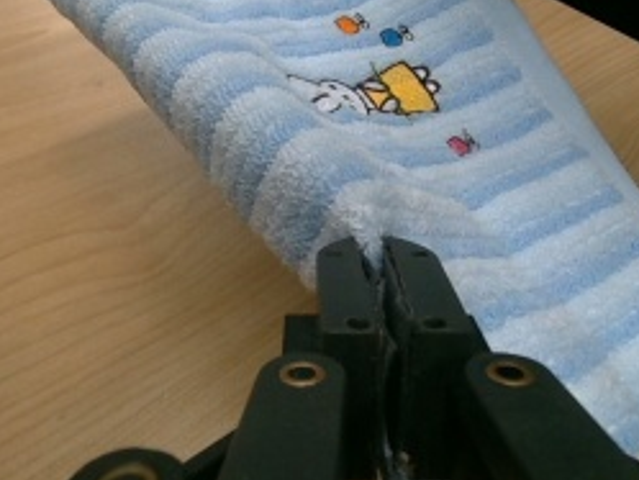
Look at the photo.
### what depth is the spot at pixel (601, 47) at
36.4 centimetres

### How far is the spot at pixel (337, 383) located from the spot at pixel (540, 247)?
13.1 centimetres

### Which is the closer of the two, the spot at pixel (540, 247) or the spot at pixel (173, 242)?
the spot at pixel (540, 247)

### Does the spot at pixel (14, 465) lie farther from the camera than the spot at pixel (504, 435)?
yes

### What is the depth value of the spot at pixel (540, 373)?
7.1 centimetres

### what depth is the spot at pixel (337, 383) at
6.9 centimetres

### Estimate how far the spot at pixel (540, 373) lies from the spot at pixel (173, 242) in the physical scene.
17.8 centimetres

